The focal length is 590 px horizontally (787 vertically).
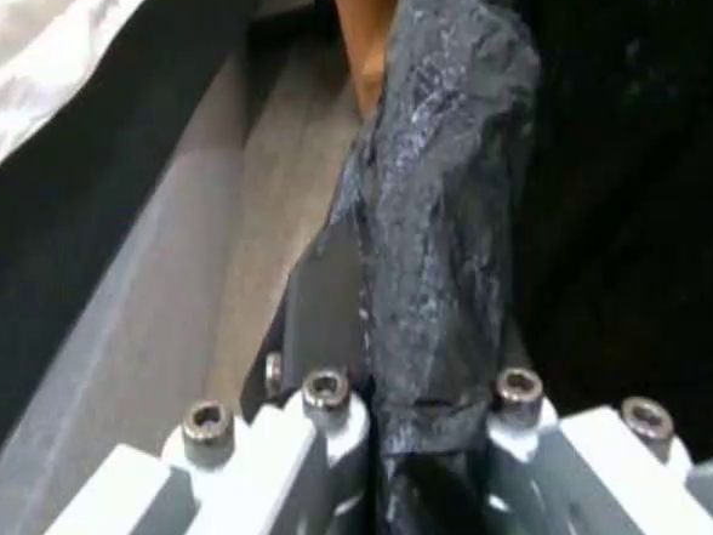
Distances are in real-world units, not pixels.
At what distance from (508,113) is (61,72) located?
370mm

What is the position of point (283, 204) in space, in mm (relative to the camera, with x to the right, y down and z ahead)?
(-106, -68, 843)

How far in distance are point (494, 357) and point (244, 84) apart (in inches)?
40.79

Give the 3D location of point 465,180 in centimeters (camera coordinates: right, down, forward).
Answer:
(1.8, -1.1, 10.2)

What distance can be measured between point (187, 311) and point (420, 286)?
551mm

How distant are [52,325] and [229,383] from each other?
24.8cm

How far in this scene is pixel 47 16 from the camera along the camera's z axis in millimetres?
369

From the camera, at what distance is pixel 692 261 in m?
0.203

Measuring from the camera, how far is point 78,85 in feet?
1.342

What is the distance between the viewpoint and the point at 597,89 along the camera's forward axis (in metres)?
0.169

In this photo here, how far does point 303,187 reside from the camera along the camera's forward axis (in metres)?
0.856

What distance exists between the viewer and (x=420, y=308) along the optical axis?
3.75 inches

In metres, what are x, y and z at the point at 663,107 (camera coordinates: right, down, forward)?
(0.092, -0.036, 0.179)

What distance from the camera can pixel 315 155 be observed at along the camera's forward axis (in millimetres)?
898

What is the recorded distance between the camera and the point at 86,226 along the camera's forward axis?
46.6 cm

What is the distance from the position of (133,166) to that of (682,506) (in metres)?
0.527

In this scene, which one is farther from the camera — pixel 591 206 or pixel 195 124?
pixel 195 124

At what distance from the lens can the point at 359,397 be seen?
0.322ft

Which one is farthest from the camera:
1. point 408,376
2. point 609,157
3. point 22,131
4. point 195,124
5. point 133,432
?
point 195,124

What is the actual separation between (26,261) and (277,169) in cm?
53.2

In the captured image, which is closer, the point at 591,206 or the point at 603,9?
the point at 603,9

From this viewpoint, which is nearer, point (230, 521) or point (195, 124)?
point (230, 521)

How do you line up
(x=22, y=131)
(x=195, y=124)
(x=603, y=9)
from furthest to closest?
(x=195, y=124) > (x=22, y=131) > (x=603, y=9)
